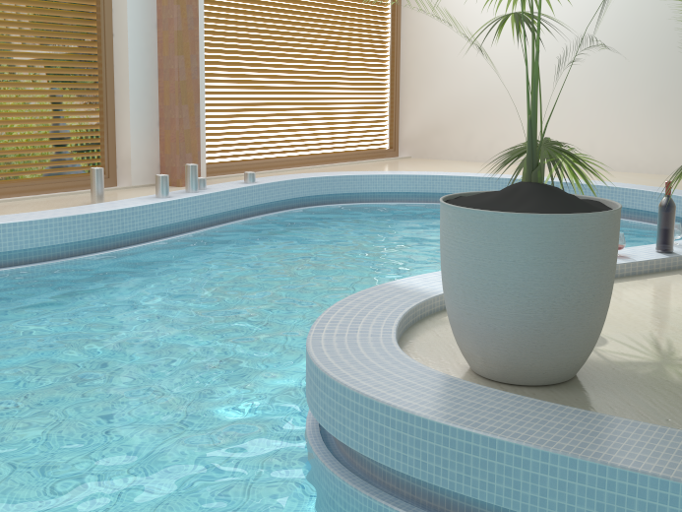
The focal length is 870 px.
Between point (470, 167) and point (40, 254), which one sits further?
point (470, 167)

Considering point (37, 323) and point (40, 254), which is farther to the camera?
point (40, 254)

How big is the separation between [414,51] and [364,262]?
702 centimetres

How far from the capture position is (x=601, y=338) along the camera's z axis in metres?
3.73

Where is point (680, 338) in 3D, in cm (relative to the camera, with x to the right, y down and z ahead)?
(147, 36, 373)

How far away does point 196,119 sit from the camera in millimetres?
9119

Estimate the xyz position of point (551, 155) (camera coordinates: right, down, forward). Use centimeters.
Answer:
(90, -43, 368)

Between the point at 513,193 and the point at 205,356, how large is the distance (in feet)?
6.16

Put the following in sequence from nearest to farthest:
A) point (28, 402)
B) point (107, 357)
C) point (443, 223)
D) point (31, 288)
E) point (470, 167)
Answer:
point (443, 223) < point (28, 402) < point (107, 357) < point (31, 288) < point (470, 167)

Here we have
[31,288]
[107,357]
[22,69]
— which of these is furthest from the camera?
[22,69]

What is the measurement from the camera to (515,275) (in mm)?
2931

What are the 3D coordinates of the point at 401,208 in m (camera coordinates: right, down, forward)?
(0.66, -0.52, 9.54)

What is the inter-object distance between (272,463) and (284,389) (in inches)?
29.7

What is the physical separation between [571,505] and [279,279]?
150 inches

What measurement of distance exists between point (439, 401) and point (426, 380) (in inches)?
7.7

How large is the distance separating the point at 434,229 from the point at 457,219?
16.7 ft

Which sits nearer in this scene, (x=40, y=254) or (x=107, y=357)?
(x=107, y=357)

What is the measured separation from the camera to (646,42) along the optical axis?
35.5 feet

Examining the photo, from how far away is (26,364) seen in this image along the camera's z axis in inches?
165

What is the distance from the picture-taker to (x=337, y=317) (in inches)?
147

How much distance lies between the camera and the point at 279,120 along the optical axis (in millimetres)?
11358

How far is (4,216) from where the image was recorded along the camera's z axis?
6479mm

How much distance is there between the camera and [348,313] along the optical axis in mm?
3803
